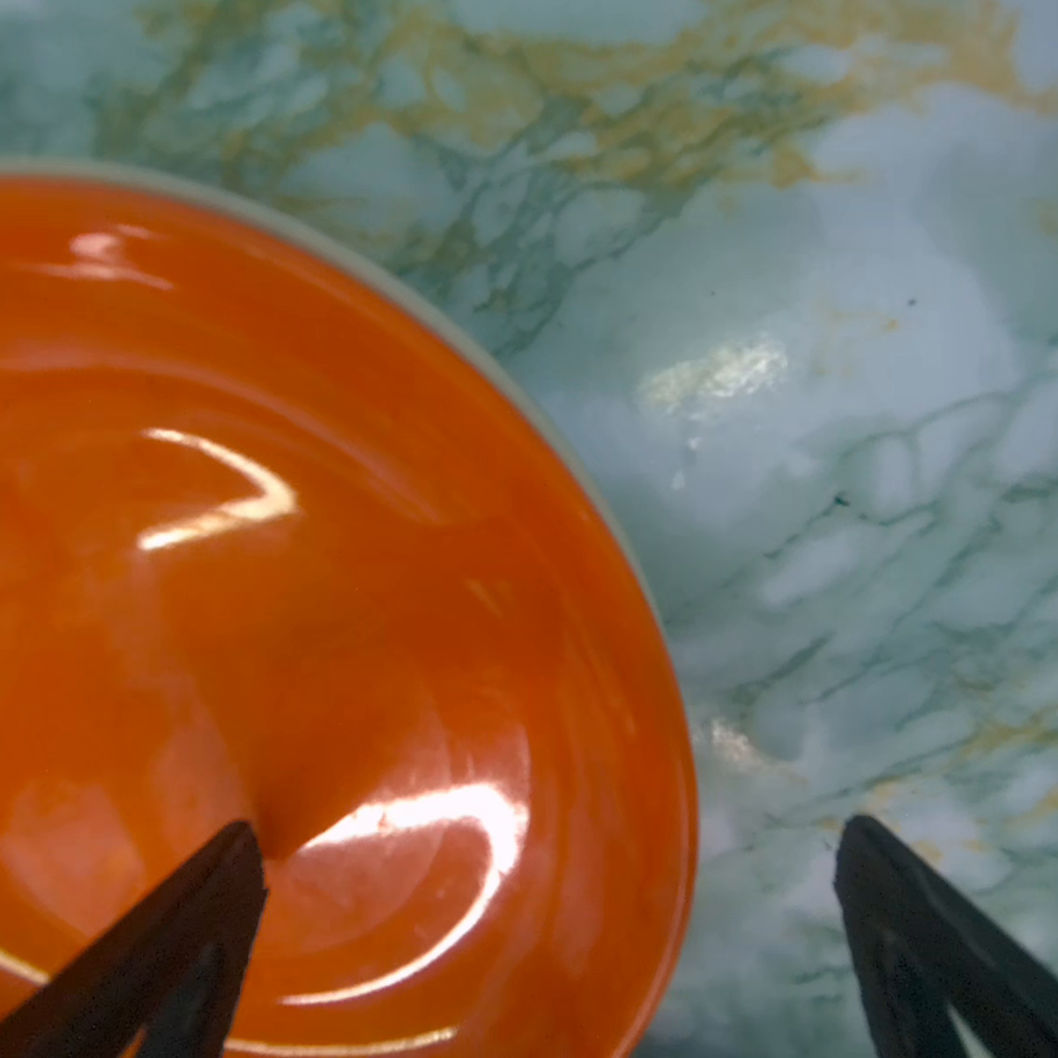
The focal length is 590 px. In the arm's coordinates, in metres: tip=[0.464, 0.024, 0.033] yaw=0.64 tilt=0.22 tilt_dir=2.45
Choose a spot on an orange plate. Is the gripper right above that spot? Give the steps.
Orange plate: at (112, 596)
Going straight down, the gripper lands at: (540, 841)
Offset right in the picture ≈ -0.069 m
Offset up in the picture ≈ 0.036 m
Picture right, in the arm's axes = (cos(yaw), sin(yaw)) = (cos(0.64), sin(0.64)) = (0.802, 0.597)
Picture up, in the arm's axes = (-sin(yaw), cos(yaw)) = (-0.597, 0.802)
Move = offset right × picture right + offset up × picture up = -0.069 × (0.802, 0.597) + 0.036 × (-0.597, 0.802) = (-0.077, -0.012) m
Target = tip + move = (0.464, 0.024) + (-0.077, -0.012) = (0.387, 0.012) m
Length of the move = √((-0.077)² + (-0.012)²) = 0.078 m
Lined up (within 0.02 m)? 0.078 ≥ 0.02, so no
